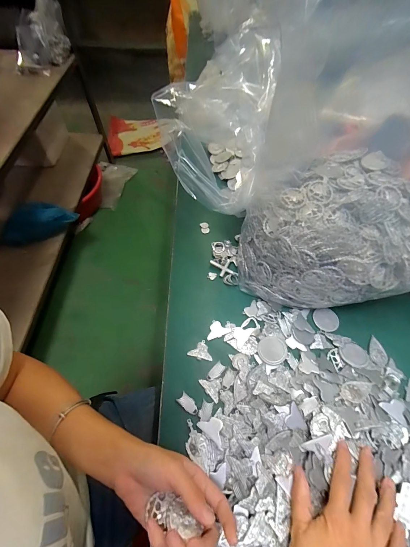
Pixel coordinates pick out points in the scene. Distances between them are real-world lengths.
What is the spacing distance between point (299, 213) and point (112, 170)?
1511mm

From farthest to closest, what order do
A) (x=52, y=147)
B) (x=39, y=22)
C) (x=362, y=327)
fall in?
(x=52, y=147)
(x=39, y=22)
(x=362, y=327)

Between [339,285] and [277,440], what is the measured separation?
0.205 metres

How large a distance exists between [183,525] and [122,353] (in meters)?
1.087

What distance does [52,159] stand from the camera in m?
1.307

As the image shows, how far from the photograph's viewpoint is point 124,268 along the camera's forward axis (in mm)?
1219

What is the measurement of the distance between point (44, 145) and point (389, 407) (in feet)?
5.031

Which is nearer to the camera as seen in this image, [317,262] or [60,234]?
[317,262]

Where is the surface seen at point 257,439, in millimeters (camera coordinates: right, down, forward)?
(62, 198, 311)

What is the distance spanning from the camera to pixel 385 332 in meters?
0.398

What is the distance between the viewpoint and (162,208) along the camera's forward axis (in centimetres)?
136.3

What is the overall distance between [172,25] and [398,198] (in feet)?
4.154

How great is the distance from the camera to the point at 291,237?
13.04 inches

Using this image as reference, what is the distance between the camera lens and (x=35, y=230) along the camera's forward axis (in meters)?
1.057

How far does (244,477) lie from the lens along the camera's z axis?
0.295 metres

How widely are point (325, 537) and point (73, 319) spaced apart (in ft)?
3.922

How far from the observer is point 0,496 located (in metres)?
0.186

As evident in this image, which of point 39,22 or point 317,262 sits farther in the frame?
point 39,22

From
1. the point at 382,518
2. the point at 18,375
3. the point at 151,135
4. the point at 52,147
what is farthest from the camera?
the point at 151,135

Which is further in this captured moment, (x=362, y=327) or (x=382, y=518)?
(x=362, y=327)

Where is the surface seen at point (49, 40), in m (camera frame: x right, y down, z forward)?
(-0.601, -0.899, 1.008)

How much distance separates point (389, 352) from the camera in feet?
1.264

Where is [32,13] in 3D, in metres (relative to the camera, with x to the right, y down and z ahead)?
(-0.662, -0.995, 1.000)
